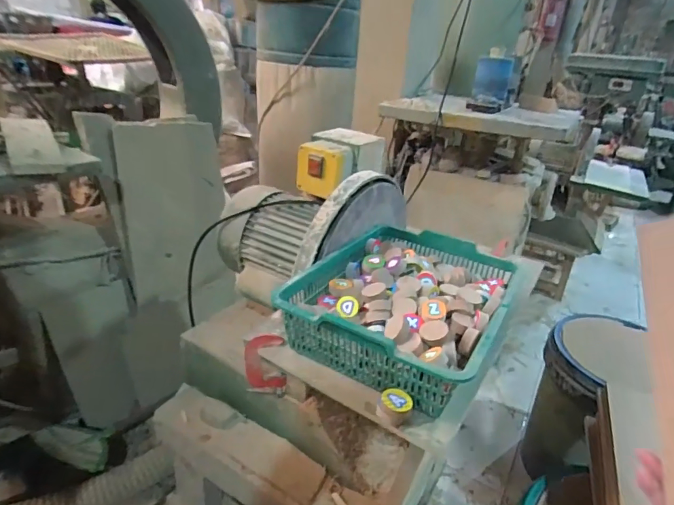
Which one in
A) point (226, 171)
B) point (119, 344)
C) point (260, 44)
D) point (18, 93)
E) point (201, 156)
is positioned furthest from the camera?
point (226, 171)

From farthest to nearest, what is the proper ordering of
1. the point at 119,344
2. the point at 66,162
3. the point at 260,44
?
the point at 260,44, the point at 119,344, the point at 66,162

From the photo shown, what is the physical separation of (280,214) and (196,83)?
73.3 centimetres

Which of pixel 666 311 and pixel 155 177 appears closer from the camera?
pixel 666 311

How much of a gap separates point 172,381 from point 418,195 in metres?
0.923

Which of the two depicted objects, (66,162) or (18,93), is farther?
(18,93)

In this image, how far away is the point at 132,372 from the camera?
113.3 cm

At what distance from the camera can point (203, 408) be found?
0.772 meters

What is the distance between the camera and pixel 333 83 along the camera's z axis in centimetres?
197.0

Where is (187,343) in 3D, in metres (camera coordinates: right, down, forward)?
(-0.275, 0.167, 0.802)

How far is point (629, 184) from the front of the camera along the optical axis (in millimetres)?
1713

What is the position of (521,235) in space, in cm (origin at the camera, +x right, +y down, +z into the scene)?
(56.8, -5.1, 131.8)

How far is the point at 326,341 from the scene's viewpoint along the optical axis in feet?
1.543

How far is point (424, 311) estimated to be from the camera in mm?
493

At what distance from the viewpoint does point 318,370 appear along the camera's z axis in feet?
1.633

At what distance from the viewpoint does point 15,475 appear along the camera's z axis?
93.6cm

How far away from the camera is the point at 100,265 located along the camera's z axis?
1111 mm

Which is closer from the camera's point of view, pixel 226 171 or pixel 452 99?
pixel 452 99

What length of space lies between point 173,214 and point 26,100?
715 millimetres

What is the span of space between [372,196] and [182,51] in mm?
855

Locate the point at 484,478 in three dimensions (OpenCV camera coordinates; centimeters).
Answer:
(37.1, 57.0, 108.1)

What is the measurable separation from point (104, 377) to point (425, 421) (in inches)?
37.93

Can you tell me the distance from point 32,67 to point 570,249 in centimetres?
209.0
